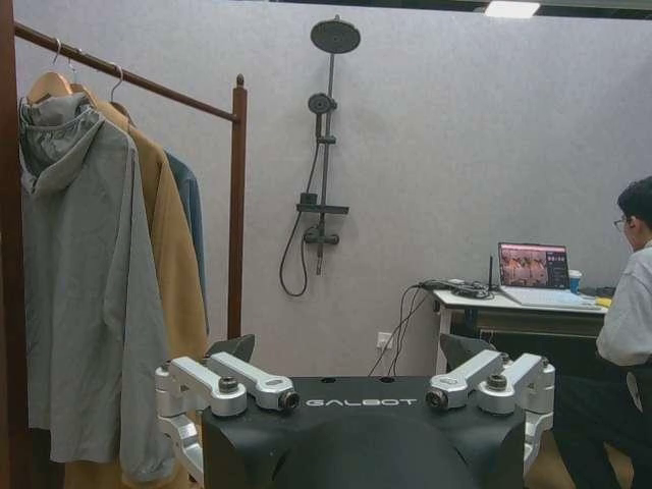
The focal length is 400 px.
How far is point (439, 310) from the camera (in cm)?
205.1
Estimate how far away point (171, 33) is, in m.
2.142
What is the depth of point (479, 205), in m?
2.198
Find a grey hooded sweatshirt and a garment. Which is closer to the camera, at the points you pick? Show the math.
Grey hooded sweatshirt: at (94, 313), depth ~ 78.6 cm
Garment: at (596, 413), depth ~ 140.4 cm
Comparison: 78.6 < 140.4
Closer: grey hooded sweatshirt
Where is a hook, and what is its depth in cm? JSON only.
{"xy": [120, 73], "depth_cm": 89.8}
